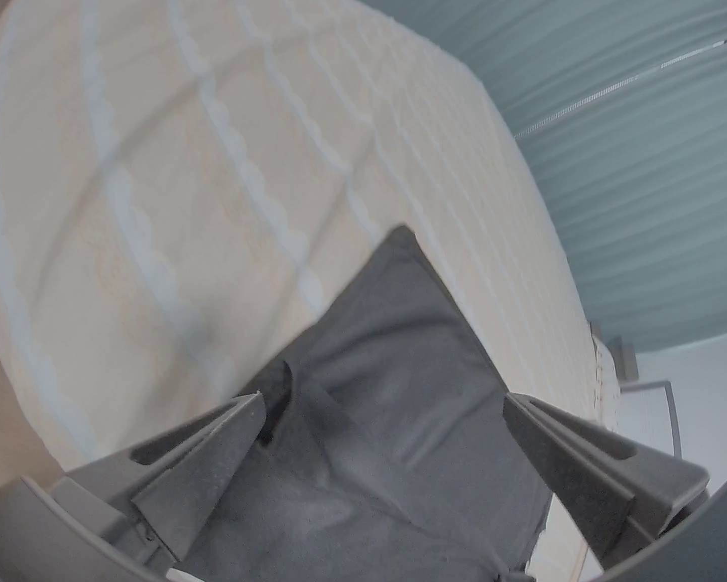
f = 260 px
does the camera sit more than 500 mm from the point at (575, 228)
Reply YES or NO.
YES

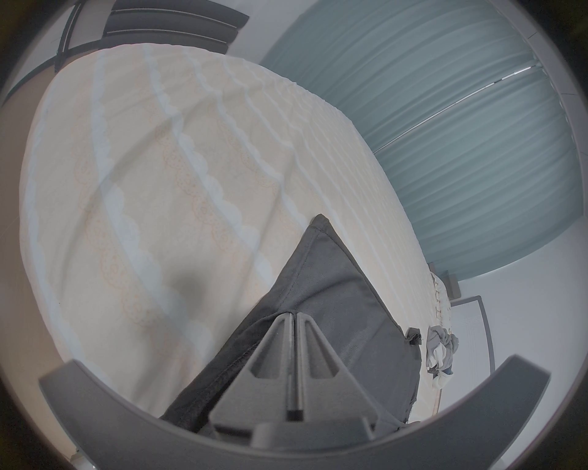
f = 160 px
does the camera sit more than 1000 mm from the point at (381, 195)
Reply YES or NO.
NO

